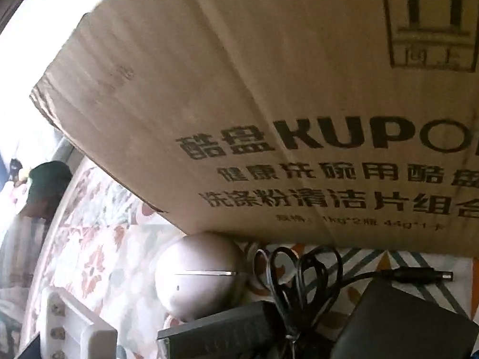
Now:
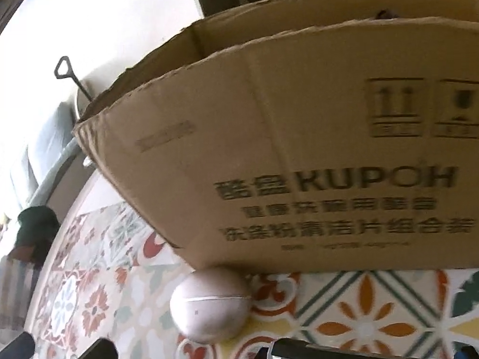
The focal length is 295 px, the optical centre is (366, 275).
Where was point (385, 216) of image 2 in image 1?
[411, 189]
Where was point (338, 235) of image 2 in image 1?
[347, 208]
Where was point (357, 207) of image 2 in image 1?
[371, 175]
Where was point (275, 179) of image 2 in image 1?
[249, 132]
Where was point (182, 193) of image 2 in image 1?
[145, 153]
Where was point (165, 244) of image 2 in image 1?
hidden
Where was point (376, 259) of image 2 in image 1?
[398, 239]
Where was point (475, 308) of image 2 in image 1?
out of view
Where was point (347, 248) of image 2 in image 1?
[359, 224]
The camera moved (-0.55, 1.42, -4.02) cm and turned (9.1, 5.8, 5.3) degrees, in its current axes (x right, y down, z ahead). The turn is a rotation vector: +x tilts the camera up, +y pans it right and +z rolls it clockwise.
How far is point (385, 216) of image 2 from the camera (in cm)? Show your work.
Match in image 1: (411, 189)
Lens distortion: small
Without the rotation = (411, 189) rotated by (-9.1, -5.8, -5.3) degrees = (374, 236)
Shift in y = 236 - 216 = 20 px
Pixels from centre = 236 - 275 = -39 px
Depth = (focal length × move down - pixels from centre × move ahead) / shift = (295 × 1.42 - (-39) × (-4.02)) / 20 = (418.9 - 156.78) / 20 = 262.12 / 20 = 13.1 cm
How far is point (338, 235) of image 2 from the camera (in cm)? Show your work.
Match in image 1: (347, 208)
Lens distortion: small
Without the rotation = (347, 208) rotated by (-9.1, -5.8, -5.3) degrees = (314, 259)
Shift in x = 314 - 338 = -24 px
Pixels from centre = 314 - 366 = -52 px
Depth = (focal length × move right - pixels from centre × move ahead) / shift = (295 × (-0.55) - (-52) × (-4.02)) / (-24) = (-162.25 - 209.04) / (-24) = -371.29 / (-24) = 15.5 cm
